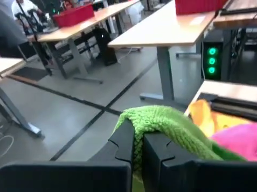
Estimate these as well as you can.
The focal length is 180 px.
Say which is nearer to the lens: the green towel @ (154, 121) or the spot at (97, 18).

the green towel @ (154, 121)

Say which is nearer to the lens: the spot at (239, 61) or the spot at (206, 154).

the spot at (206, 154)

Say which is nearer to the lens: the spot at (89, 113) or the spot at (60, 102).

the spot at (89, 113)

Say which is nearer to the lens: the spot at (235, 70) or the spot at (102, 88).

the spot at (235, 70)

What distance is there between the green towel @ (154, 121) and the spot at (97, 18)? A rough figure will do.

3.0 m

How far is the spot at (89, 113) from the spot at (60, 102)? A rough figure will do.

0.7 m

